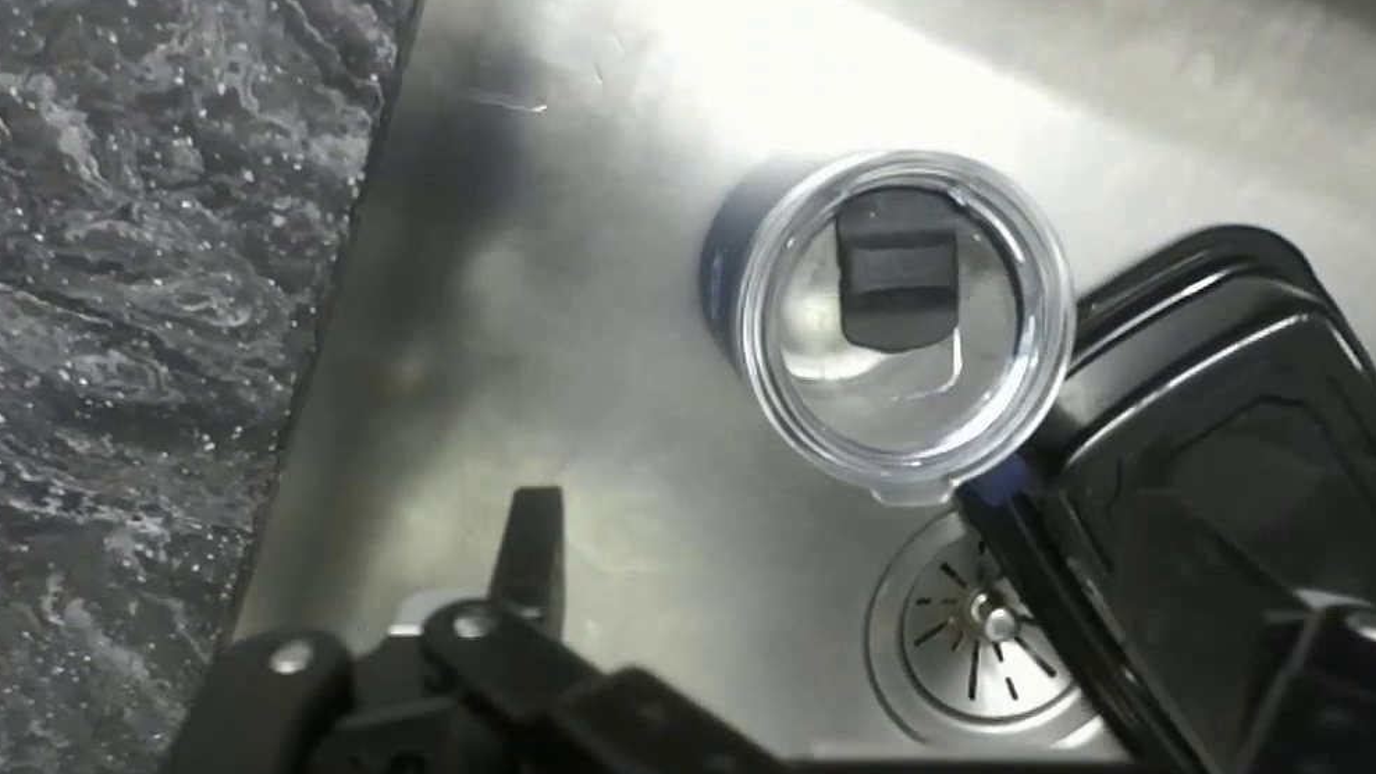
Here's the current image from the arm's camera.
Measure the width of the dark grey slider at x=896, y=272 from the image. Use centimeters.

~3.2cm

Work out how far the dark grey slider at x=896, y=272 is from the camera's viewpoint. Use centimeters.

~26.8cm

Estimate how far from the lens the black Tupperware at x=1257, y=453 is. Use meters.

~0.343m

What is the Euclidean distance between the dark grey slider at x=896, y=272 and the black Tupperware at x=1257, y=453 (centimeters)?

~16.6cm

